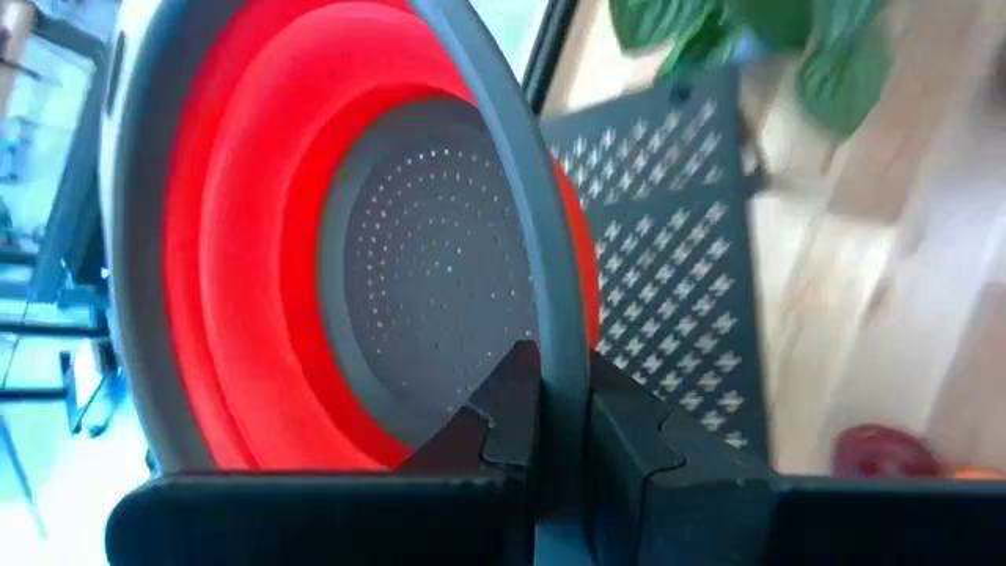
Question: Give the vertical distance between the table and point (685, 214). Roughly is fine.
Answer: Its height is 136 millimetres.

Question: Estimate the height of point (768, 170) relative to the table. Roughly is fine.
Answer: It's 0 millimetres up.

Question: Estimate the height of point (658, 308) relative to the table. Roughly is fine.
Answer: Its height is 136 millimetres.

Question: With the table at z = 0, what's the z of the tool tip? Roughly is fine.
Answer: The tips are 262 millimetres up.

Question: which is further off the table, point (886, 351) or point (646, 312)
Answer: It's point (646, 312).

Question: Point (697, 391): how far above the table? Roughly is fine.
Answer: It's 136 millimetres up.

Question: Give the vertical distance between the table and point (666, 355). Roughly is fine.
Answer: Its height is 136 millimetres.

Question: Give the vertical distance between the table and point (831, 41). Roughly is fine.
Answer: It's 78 millimetres up.

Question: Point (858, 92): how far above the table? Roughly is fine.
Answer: It's 49 millimetres up.

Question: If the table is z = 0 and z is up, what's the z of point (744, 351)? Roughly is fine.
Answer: Its height is 136 millimetres.

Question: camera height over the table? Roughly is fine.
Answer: It's 360 millimetres up.

